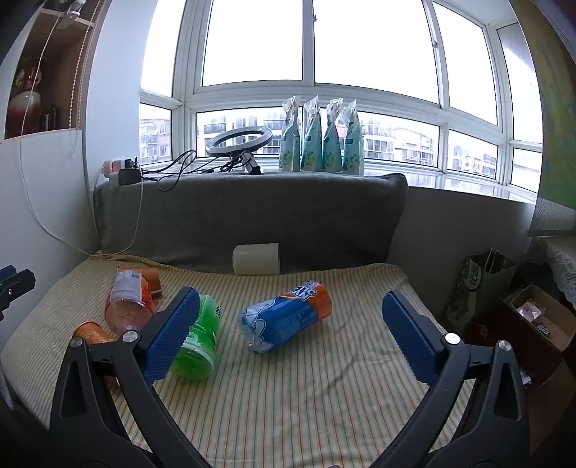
> Considering the gripper fingers open to 5 cm, is the white roll located at (x=251, y=259) too wide to fit between them?
Yep
> The white roll located at (x=251, y=259) needs to end up where the grey cushion located at (x=327, y=221) is; how far left/right, up/down and forward/back should it go by the camera's axes?
Right 16.2 cm, up 7.8 cm and forward 3.1 cm
